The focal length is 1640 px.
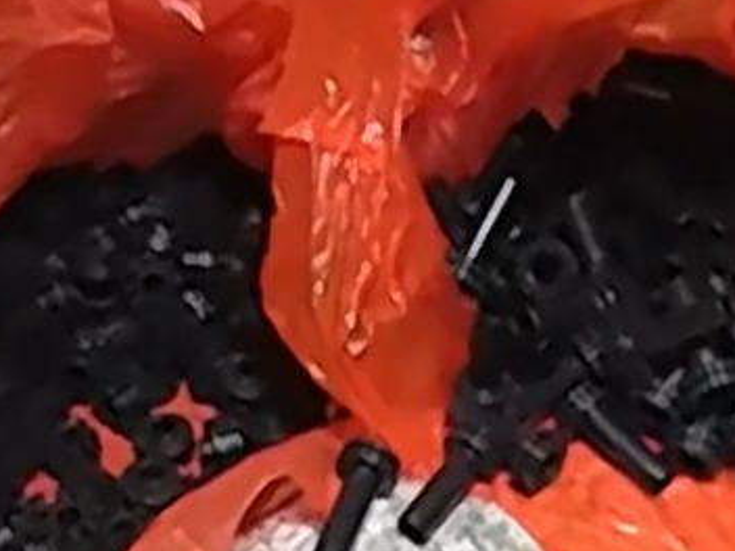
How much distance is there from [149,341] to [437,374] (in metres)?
0.104

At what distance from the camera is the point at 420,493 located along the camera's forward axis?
47.4cm

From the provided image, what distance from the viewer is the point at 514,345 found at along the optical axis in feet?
1.629

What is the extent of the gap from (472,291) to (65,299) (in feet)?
0.436

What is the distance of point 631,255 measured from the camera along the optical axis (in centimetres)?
51.9

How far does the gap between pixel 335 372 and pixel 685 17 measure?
0.139 meters

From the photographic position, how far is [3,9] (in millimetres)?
495

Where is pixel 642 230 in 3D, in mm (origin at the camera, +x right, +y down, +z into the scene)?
(87, -14, 522)

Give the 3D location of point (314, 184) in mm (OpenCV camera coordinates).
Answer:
(-15, -25, 462)

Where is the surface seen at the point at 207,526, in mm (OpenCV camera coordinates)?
(-43, 68, 442)

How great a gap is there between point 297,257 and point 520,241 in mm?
88

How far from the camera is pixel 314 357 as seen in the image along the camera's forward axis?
0.467 m

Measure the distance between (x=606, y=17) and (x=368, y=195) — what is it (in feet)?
0.269

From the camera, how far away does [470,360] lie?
50.5cm

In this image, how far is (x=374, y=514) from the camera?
18.59 inches

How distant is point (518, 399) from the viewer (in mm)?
498

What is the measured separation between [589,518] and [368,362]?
79 mm

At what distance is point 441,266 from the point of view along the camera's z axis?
50.0cm
